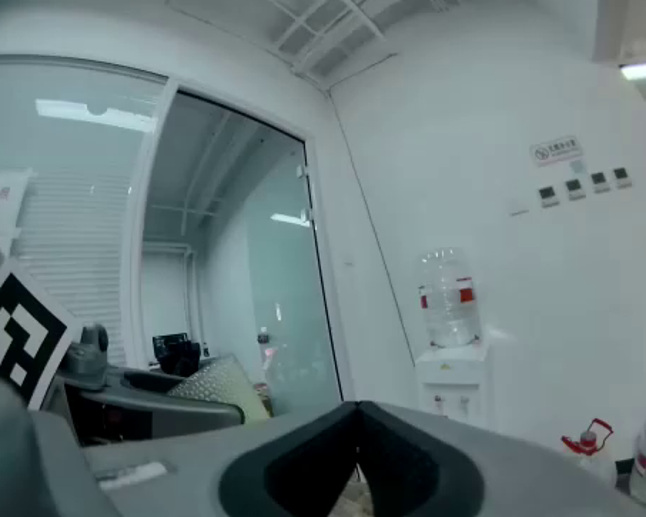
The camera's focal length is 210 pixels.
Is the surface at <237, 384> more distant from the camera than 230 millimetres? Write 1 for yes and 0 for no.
0

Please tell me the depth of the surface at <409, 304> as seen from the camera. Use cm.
The depth is 114.0 centimetres.

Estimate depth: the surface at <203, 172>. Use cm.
Depth: 300.4 centimetres.

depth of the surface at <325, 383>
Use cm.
I'd estimate 118.2 centimetres.

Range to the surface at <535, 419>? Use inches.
It's about 21.4 inches away.

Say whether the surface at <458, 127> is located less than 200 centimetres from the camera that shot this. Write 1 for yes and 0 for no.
1

